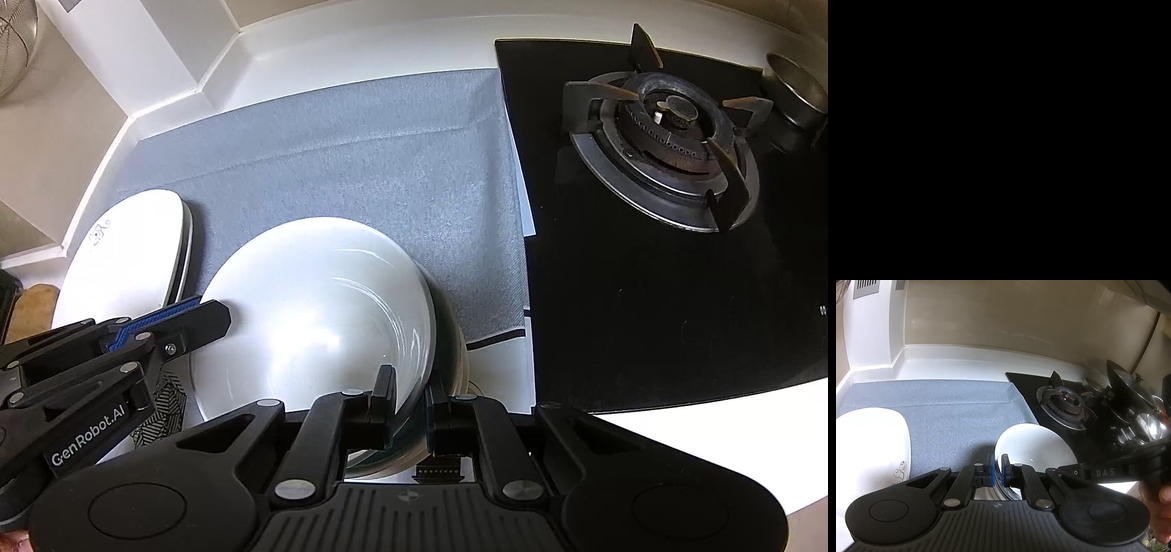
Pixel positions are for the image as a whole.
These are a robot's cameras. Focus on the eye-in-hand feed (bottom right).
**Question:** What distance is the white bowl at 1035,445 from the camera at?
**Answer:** About 21 centimetres.

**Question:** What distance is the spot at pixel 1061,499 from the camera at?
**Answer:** About 6 centimetres.

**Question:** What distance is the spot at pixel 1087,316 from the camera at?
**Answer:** About 50 centimetres.

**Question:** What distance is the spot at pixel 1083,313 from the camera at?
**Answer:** About 49 centimetres.

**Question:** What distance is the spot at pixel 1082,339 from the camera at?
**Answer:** About 60 centimetres.

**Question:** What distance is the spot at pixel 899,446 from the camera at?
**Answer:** About 21 centimetres.

